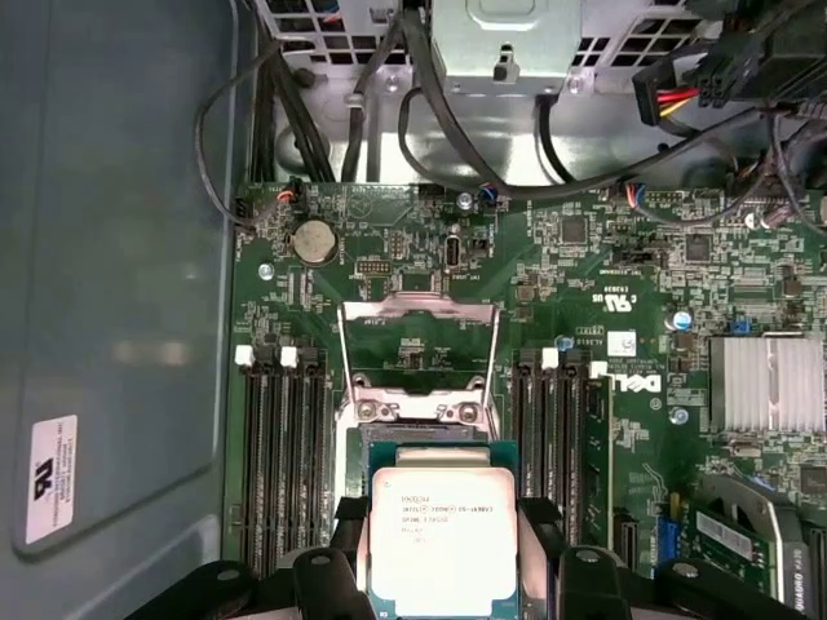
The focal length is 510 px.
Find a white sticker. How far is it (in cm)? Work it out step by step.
Position in the image: (49, 513)
Edges: (48, 533), (54, 419)
Size in the image = √((54 − 48)² + (533 − 419)²) = 114 px
Physical size ≈ 3.0 cm
Distance from the camera = focal length × physical size ÷ size in the image = 510 × 3.0 ÷ 114 = 13.4 cm
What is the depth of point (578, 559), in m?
0.102
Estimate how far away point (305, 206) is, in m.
0.247
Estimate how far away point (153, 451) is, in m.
0.183
